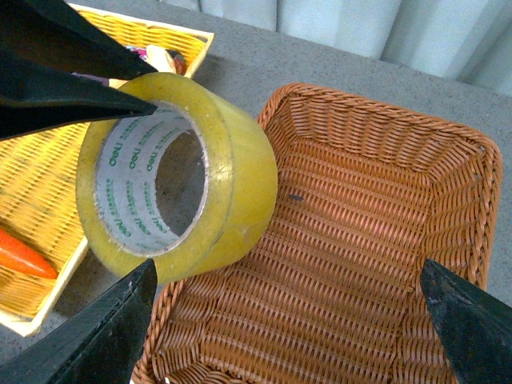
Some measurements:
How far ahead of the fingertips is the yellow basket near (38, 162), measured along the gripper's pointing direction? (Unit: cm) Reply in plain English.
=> In the pointing direction, the distance still to close between the jaws and the yellow basket near (38, 162) is 30 cm.
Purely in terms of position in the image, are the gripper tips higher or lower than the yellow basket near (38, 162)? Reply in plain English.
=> The gripper tips are lower in the image.
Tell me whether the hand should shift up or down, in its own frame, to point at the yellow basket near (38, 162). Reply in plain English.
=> To aim directly at the yellow basket near (38, 162), the end effector must shift, in its own frame, down.
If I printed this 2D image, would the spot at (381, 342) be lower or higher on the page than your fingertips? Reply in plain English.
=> In the 2D image, the spot at (381, 342) appears lower than the fingertips.
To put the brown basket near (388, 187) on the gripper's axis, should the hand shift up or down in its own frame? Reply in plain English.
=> For pointing at the brown basket near (388, 187), the required vertical shift in the end effector's frame is down.
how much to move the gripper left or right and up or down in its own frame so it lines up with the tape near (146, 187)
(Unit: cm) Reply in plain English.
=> The alignment correction needed for the tape near (146, 187) in the tool frame is 8 cm left and 3 cm down.
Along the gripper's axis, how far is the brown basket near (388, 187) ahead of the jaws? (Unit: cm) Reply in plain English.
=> Depth-wise, along the approach, the brown basket near (388, 187) lies in front of the fingers by 24 cm.
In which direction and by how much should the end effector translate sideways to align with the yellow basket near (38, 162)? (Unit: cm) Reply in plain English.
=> The arm's lateral step to align the jaws with the yellow basket near (38, 162) is 29 cm left.
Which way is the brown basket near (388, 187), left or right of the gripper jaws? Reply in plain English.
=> Compared with the jaws, the brown basket near (388, 187) is off to the right.
